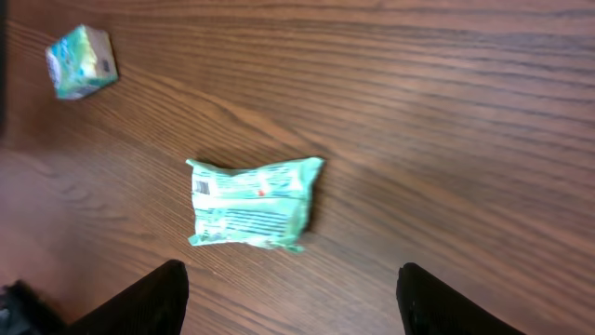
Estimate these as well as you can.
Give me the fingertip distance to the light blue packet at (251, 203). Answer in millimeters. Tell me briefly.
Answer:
147 mm in a straight line.
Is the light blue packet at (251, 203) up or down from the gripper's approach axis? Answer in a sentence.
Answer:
Move down.
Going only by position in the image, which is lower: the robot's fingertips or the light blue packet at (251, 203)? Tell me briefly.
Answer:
In the image, the robot's fingertips appear lower than the light blue packet at (251, 203).
